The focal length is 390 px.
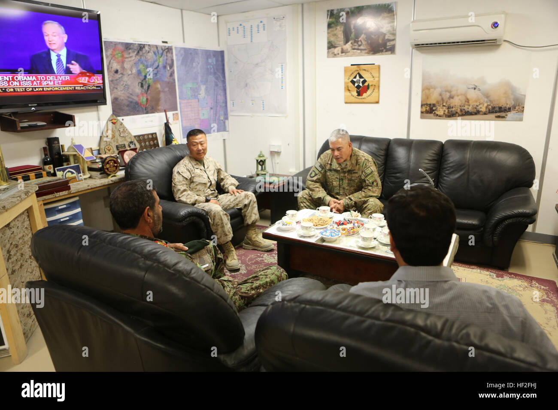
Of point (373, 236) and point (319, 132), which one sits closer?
point (373, 236)

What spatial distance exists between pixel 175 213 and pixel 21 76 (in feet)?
5.20

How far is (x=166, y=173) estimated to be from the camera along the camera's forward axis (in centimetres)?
372

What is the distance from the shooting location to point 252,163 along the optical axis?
5.29m

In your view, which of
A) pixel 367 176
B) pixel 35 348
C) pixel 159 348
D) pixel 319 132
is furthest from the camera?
pixel 319 132

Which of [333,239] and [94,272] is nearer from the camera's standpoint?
[94,272]

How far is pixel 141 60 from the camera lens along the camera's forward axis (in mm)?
4078

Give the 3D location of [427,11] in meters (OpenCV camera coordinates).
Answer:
(1.45, -1.89, 3.78)

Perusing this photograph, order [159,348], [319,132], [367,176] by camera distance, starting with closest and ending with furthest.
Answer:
[159,348]
[367,176]
[319,132]

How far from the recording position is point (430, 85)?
12.8 ft

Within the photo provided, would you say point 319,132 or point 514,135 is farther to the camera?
point 319,132

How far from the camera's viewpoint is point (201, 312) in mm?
1255

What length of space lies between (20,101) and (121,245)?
2.44 metres

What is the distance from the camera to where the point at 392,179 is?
393 centimetres

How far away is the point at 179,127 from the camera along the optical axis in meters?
4.68

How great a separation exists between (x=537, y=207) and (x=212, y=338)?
3593mm

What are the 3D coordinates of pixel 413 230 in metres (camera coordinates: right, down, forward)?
(0.40, 0.07, 1.16)

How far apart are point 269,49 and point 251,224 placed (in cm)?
232

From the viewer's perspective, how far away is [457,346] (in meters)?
0.82

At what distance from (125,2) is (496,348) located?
4.32 metres

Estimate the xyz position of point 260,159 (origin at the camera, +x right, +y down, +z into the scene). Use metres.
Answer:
(-0.24, -0.58, 4.93)

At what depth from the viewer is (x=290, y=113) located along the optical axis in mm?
4809

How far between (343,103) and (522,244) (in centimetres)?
234
